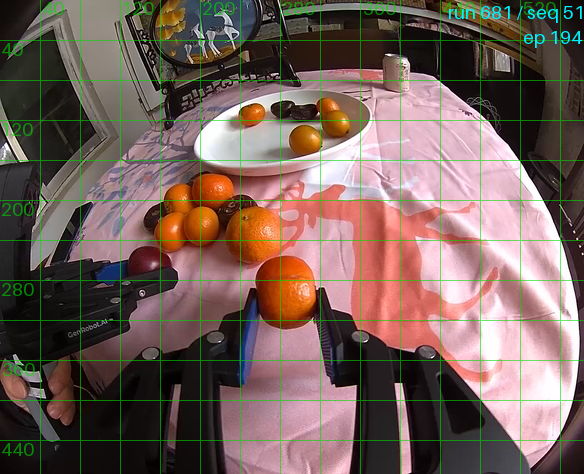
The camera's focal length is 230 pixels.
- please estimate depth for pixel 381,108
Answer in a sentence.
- I'd say 12.5 in.
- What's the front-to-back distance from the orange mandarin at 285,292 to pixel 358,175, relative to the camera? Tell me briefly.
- Something like 4.7 in.
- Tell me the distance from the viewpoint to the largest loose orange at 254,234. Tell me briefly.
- Close to 6.3 in.
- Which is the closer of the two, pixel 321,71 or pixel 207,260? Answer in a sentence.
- The nearer one is pixel 207,260.
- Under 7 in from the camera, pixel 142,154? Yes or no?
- no
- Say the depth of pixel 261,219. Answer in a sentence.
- The camera is 6.5 in from pixel 261,219.
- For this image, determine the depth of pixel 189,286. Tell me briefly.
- Roughly 7.1 in.
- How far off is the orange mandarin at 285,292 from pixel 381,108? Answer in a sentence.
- It comes to 14.3 in.
